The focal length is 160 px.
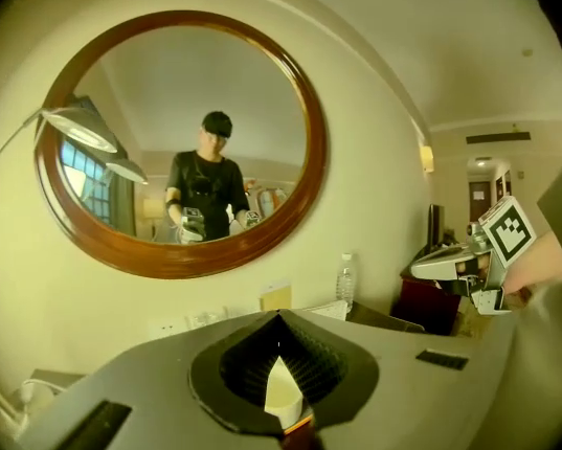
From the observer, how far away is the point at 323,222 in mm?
513

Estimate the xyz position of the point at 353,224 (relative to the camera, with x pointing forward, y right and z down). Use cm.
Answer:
(60.7, 29.1, -0.3)

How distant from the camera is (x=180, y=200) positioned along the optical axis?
28.3cm

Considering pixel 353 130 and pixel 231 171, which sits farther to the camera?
pixel 353 130

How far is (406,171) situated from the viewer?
1051 millimetres

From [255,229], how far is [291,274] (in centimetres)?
18.3

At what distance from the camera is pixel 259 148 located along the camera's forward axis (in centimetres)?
37.4

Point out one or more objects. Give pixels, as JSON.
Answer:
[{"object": "oval mirror", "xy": [313, 150]}]

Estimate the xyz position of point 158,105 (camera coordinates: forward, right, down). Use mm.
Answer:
(239, -261, -262)

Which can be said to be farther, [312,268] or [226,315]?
[312,268]

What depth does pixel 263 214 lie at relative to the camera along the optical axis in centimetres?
37.8

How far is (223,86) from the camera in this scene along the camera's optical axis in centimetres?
31.0

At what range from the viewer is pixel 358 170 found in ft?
2.05

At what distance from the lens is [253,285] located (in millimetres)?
384

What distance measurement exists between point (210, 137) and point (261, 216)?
0.704 ft

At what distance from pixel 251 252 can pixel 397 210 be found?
1.00 meters

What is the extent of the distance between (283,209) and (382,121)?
985 mm

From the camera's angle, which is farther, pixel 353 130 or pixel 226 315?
pixel 353 130
